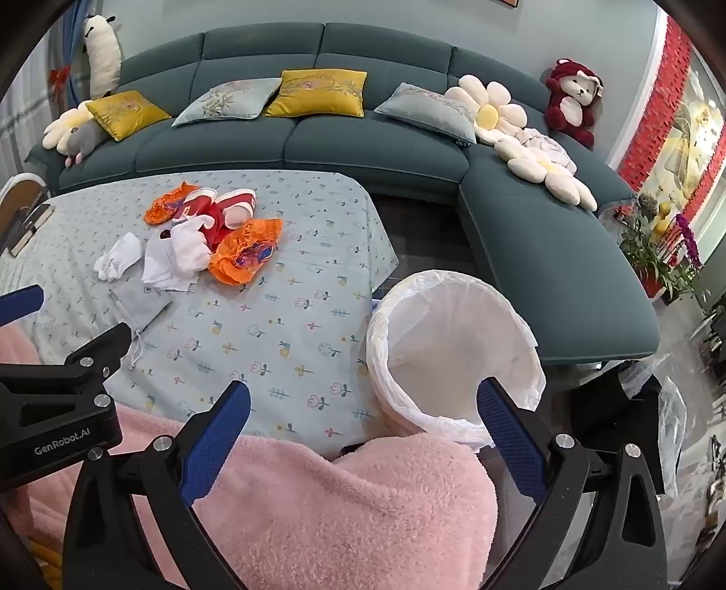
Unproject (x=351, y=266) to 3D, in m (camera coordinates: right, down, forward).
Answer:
(-0.020, -0.060, 0.429)

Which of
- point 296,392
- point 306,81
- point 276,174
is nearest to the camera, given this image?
point 296,392

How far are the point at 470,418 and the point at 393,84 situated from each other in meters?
1.482

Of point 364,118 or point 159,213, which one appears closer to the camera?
point 159,213

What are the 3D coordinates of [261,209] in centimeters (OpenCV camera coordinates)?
(-19.6, -18.2, 48.7)

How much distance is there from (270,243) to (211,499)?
360 millimetres

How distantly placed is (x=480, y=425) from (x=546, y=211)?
2.587ft

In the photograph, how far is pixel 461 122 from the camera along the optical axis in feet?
3.047

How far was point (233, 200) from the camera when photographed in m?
0.437

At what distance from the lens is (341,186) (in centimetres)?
57.1

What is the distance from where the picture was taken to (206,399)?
27.1 cm

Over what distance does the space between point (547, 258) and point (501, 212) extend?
21.7 centimetres

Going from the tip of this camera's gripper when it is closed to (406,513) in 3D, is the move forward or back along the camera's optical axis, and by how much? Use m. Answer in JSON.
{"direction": "forward", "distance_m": 0.023}

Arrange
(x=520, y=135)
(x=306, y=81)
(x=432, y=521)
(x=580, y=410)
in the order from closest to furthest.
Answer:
1. (x=432, y=521)
2. (x=580, y=410)
3. (x=306, y=81)
4. (x=520, y=135)

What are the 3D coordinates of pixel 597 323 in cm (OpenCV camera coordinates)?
(59.1, 4.5, 53.4)

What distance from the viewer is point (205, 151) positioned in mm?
826

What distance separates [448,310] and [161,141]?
1261mm

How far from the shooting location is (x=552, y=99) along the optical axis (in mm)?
1111

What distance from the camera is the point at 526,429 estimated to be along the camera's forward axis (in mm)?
74

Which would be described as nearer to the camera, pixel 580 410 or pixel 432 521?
pixel 432 521

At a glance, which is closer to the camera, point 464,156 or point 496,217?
point 496,217

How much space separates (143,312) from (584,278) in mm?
964

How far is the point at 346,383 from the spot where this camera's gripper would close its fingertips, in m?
0.195

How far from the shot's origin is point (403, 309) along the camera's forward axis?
1.340ft

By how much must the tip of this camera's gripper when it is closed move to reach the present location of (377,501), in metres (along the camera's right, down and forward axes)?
(0.008, 0.100, 0.033)

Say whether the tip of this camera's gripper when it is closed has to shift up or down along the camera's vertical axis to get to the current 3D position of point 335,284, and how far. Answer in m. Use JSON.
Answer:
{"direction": "up", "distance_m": 0.067}

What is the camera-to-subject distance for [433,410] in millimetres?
507
